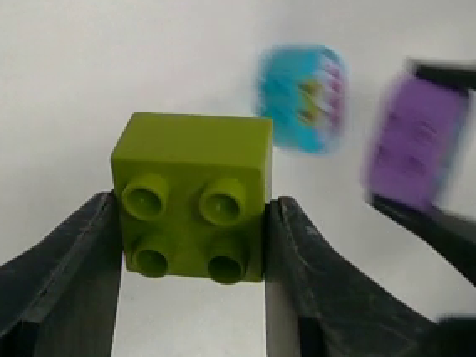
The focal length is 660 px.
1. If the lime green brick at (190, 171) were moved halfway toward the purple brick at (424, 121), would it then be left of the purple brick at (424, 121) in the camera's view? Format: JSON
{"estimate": "yes"}
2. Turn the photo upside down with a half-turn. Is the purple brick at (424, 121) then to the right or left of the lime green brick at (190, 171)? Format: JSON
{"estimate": "left"}
